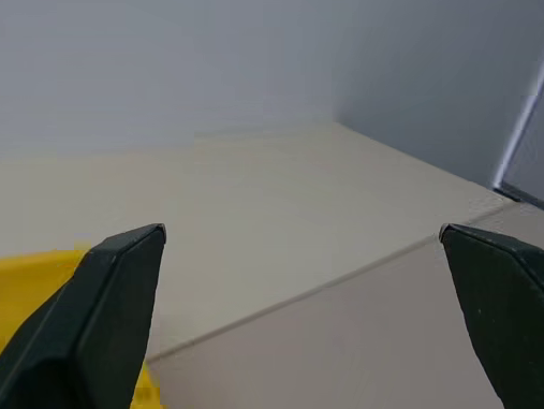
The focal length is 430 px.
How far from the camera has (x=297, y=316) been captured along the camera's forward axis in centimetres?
34.9

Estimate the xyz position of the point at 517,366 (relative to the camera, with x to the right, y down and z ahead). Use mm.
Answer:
(43, 28, 73)

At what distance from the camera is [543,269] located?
7.3 centimetres

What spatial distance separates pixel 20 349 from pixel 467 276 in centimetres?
8.5

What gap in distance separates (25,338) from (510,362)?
8.1 centimetres

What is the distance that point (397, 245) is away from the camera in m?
0.486

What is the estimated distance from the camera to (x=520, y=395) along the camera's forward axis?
7.2 cm

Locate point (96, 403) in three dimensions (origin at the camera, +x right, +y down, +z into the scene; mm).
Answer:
(-27, 31, 63)

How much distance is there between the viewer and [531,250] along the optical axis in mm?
78

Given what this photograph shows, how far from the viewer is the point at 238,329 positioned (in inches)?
12.75

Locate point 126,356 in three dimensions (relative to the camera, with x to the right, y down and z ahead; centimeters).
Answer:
(-2.6, 2.7, 7.3)

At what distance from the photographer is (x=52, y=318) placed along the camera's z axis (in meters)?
0.062

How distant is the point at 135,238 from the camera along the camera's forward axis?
84 mm

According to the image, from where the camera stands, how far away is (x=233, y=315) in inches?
13.31

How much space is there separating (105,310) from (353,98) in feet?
2.709

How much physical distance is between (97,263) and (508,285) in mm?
74
